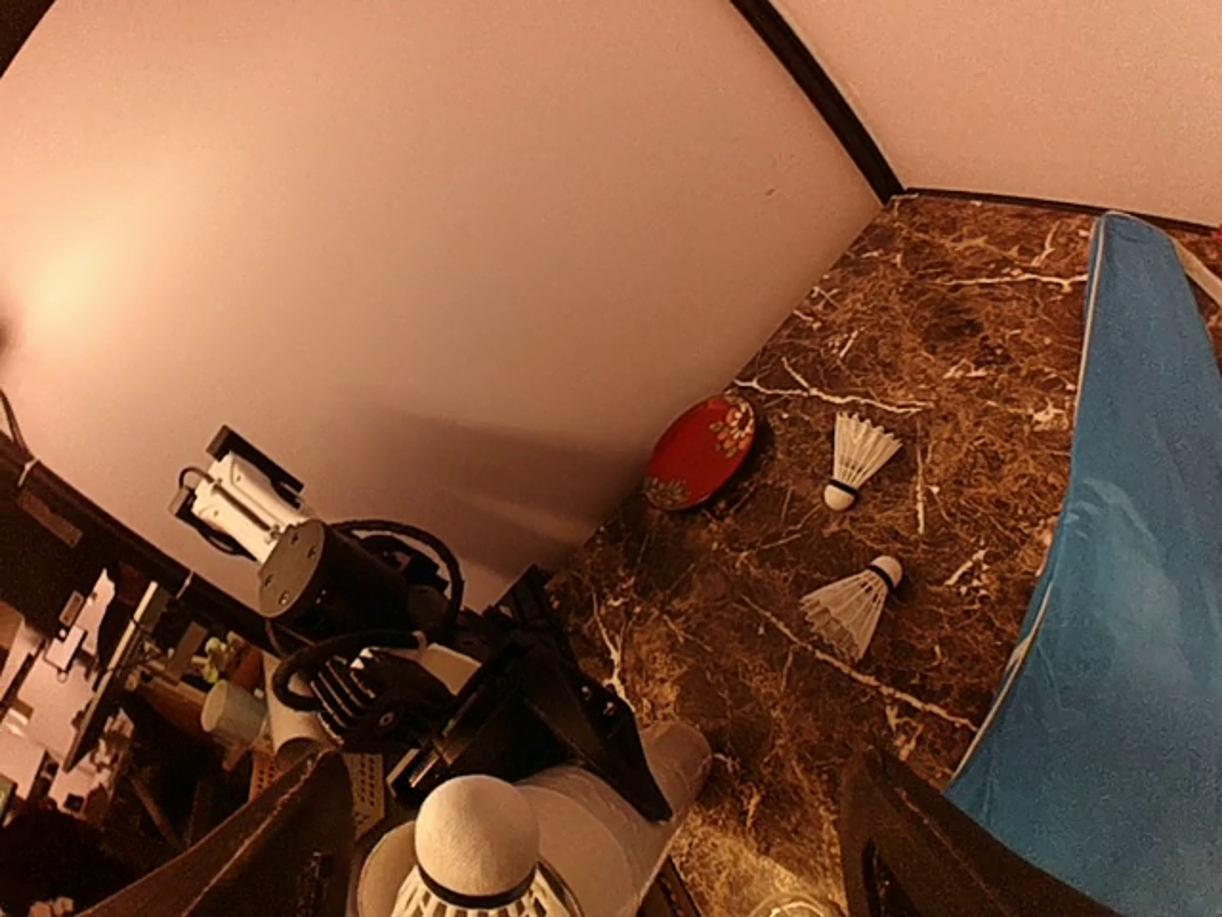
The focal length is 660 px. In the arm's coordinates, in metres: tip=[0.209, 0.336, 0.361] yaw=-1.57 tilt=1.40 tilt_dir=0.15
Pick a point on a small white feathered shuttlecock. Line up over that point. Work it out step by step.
Small white feathered shuttlecock: at (842, 610)
Going straight down, the gripper lands at: (1005, 913)
Gap right in the image ≈ -0.036 m
Gap up in the image ≈ 0.229 m
Image right, in the arm's axes = (cos(yaw), sin(yaw)) = (cos(-1.57), sin(-1.57)) = (0.001, -1.000)
Image up, in the arm's axes = (-sin(yaw), cos(yaw)) = (1.000, 0.001)
Move = gap right × image right + gap up × image up = -0.036 × (0.001, -1.000) + 0.229 × (1.000, 0.001) = (0.229, 0.036) m
Target = tip + move = (0.209, 0.336) + (0.229, 0.036) = (0.438, 0.372) m
Distance to move = √(0.229² + 0.036²) = 0.232 m
Already lined up (within 0.02 m)? 0.232 ≥ 0.02, so no
